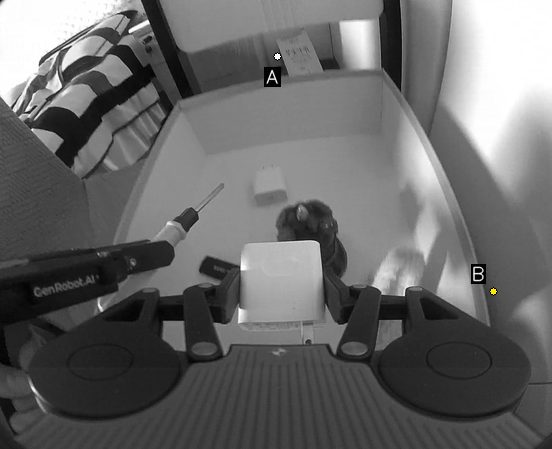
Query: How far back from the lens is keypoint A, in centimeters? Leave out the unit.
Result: 109.6
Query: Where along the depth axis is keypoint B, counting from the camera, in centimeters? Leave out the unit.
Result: 20.4
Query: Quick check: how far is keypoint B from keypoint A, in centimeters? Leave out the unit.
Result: 126.8
